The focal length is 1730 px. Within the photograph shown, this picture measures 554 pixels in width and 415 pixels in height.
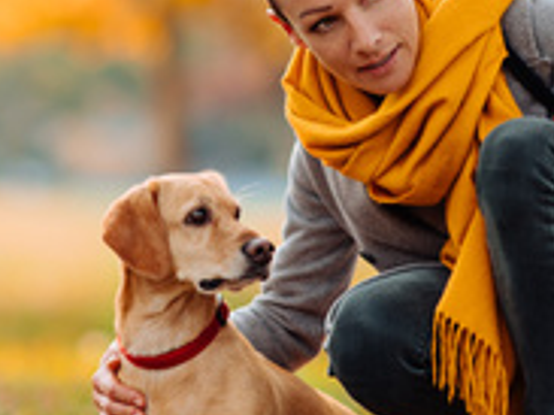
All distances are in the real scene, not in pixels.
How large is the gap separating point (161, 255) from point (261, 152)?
6671 centimetres

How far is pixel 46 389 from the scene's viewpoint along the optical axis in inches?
310

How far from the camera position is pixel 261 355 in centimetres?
409

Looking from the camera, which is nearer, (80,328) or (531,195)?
(531,195)

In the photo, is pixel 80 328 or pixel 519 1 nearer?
pixel 519 1

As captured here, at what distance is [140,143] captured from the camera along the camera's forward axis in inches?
3046

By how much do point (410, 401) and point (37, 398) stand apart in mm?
3766

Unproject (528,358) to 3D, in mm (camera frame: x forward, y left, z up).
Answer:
(3634, -521, -315)

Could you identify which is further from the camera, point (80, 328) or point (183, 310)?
point (80, 328)

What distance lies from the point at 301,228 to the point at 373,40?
2.39 feet

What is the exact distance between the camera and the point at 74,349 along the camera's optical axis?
11450mm

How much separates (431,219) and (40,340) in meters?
8.69

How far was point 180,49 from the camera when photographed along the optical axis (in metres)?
23.8

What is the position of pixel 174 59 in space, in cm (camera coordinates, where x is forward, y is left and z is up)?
(2354, 140, 202)

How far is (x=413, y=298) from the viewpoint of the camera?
12.7ft

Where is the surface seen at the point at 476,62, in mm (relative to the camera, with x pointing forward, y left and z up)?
(3719, -424, 309)

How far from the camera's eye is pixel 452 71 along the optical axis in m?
3.69

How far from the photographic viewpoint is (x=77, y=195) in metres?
59.5

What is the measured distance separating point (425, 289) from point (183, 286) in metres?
0.54

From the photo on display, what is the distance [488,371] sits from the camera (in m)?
3.68

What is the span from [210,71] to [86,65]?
7522 millimetres
